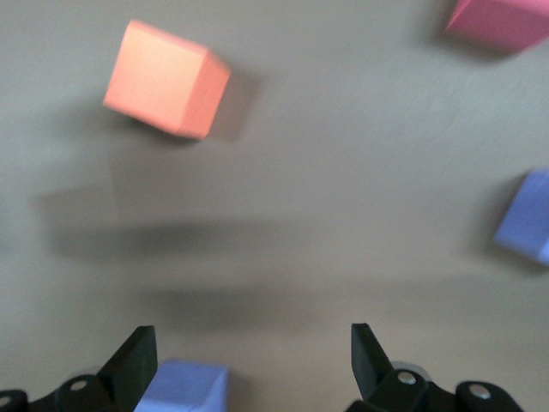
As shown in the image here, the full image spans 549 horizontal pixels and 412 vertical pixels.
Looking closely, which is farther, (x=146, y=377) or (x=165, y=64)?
(x=165, y=64)

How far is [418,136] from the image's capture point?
267 millimetres

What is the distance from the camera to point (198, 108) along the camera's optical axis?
0.837 ft

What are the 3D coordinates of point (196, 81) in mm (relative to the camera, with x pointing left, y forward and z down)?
(57, 235, -89)

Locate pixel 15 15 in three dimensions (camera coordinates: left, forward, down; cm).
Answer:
(24.4, 30.8, -17.8)

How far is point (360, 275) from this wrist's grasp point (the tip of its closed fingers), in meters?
0.15

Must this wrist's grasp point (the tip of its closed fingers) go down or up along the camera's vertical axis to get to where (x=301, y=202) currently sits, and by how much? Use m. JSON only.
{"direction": "up", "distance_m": 0.064}

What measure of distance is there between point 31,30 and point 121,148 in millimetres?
138

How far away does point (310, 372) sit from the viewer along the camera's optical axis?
30.5cm

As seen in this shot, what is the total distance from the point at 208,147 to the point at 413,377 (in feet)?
0.80

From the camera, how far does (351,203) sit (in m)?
0.28

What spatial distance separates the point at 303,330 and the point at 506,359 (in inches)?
6.78

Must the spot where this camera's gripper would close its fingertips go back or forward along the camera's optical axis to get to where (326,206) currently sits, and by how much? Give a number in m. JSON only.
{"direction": "forward", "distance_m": 0.121}

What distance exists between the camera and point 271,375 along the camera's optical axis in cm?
31.2

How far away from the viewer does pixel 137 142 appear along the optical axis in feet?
1.00

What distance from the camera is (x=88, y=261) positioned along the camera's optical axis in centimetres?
32.8

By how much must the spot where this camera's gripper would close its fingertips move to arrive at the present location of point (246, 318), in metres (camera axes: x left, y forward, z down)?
(0.017, 0.145, 0.043)

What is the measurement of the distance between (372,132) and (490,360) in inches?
8.59

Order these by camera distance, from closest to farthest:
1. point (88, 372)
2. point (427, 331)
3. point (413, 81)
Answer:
1. point (413, 81)
2. point (427, 331)
3. point (88, 372)

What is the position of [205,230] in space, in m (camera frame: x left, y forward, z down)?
(0.065, 0.305, 0.021)

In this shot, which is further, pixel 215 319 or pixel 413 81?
pixel 215 319

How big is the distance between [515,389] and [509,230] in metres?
0.14

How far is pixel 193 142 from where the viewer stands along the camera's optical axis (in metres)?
0.30

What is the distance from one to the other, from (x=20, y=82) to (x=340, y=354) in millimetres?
396

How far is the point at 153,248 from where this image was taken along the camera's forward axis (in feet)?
1.03

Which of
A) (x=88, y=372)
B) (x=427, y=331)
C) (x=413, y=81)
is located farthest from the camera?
(x=88, y=372)

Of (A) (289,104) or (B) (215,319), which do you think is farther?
(B) (215,319)
